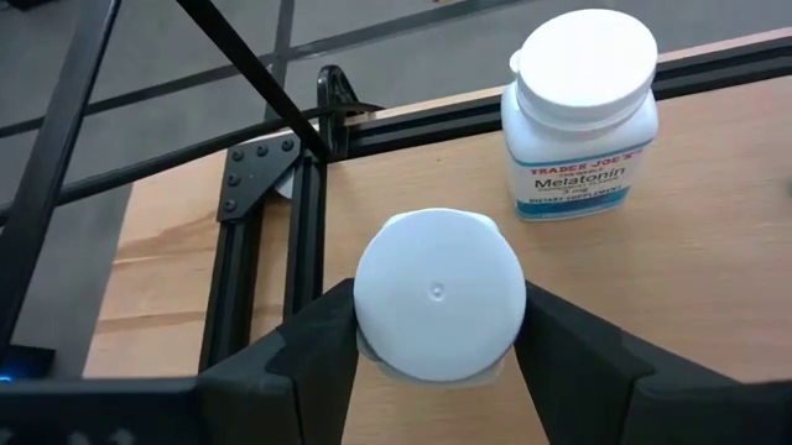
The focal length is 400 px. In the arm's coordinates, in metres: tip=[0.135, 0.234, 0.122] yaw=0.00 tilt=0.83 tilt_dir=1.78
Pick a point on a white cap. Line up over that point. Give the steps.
White cap: pixel (441, 291)
Where the gripper would land: (436, 295)
Error right in the image ~ 0.003 m
Error up in the image ~ -0.005 m
Image right, in the arm's axes = (cos(yaw), sin(yaw)) = (cos(0.00), sin(0.00)) = (1.000, 0.000)
Image up, in the arm's axes = (-sin(yaw), cos(yaw)) = (0.000, 1.000)
Move = error right * image right + error up * image up = 0.003 * (1.000, 0.000) + (-0.005) * (0.000, 1.000) = (0.003, -0.005) m
New position = tip + move = (0.135, 0.234) + (0.003, -0.005) = (0.138, 0.229) m
Distance to move = sqrt(0.003**2 + (-0.005)**2) = 0.006 m
Lined up already (within 0.02 m)? 0.006 < 0.02, so yes
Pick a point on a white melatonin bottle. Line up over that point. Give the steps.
White melatonin bottle: pixel (579, 118)
Where the gripper would land: (436, 295)
Error right in the image ~ 0.045 m
Error up in the image ~ 0.051 m
Image right, in the arm's axes = (cos(yaw), sin(yaw)) = (cos(0.00), sin(0.00)) = (1.000, 0.000)
Image up, in the arm's axes = (-sin(yaw), cos(yaw)) = (0.000, 1.000)
Move = error right * image right + error up * image up = 0.045 * (1.000, 0.000) + 0.051 * (0.000, 1.000) = (0.045, 0.051) m
New position = tip + move = (0.135, 0.234) + (0.045, 0.051) = (0.180, 0.285) m
Distance to move = sqrt(0.045**2 + 0.051**2) = 0.068 m
Lined up already (within 0.02 m)? 0.068 >= 0.02, so no
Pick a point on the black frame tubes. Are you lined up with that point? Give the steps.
Black frame tubes: pixel (267, 85)
Where the gripper would land: (436, 295)
Error right in the image ~ -0.074 m
Error up in the image ~ 0.105 m
Image right, in the arm's axes = (cos(yaw), sin(yaw)) = (cos(0.00), sin(0.00)) = (1.000, 0.000)
Image up, in the arm's axes = (-sin(yaw), cos(yaw)) = (0.000, 1.000)
Move = error right * image right + error up * image up = -0.074 * (1.000, 0.000) + 0.105 * (0.000, 1.000) = (-0.074, 0.105) m
New position = tip + move = (0.135, 0.234) + (-0.074, 0.105) = (0.061, 0.339) m
Distance to move = sqrt((-0.074)**2 + 0.105**2) = 0.128 m
Lined up (within 0.02 m)? 0.128 >= 0.02, so no
